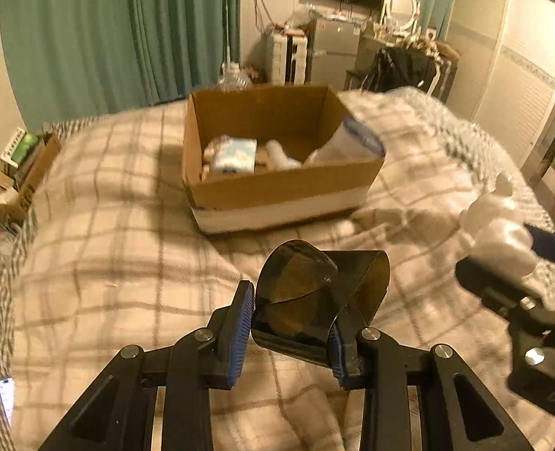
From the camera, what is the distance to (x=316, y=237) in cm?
31.5

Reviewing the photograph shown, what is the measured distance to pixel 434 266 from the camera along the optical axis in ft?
0.678

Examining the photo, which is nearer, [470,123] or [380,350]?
[380,350]

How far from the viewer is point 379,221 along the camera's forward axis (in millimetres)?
292

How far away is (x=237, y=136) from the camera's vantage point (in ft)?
1.284

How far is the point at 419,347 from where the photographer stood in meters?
0.174

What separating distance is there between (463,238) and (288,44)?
1.856 meters

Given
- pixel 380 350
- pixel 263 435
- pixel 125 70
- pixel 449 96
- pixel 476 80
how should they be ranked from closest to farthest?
pixel 380 350
pixel 263 435
pixel 125 70
pixel 476 80
pixel 449 96

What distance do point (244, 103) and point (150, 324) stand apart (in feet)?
1.054

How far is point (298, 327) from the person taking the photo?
9.6 cm

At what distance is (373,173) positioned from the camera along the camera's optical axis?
10.65 inches

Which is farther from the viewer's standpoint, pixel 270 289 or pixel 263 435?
pixel 263 435

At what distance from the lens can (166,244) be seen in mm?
246

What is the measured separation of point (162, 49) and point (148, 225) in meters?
2.220

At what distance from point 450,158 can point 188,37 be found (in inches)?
88.89

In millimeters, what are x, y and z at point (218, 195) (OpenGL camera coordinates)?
(-56, 29, -232)

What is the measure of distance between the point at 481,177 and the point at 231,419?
52.9 centimetres

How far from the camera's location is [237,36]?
168.4 cm

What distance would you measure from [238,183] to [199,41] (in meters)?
2.193

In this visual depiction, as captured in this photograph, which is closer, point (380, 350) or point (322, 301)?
point (380, 350)

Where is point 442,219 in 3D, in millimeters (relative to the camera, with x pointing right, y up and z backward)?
(182, 6, -233)

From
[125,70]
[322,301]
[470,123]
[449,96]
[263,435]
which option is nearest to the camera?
[322,301]

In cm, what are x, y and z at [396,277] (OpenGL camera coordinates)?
(12.1, -5.3, -22.9)
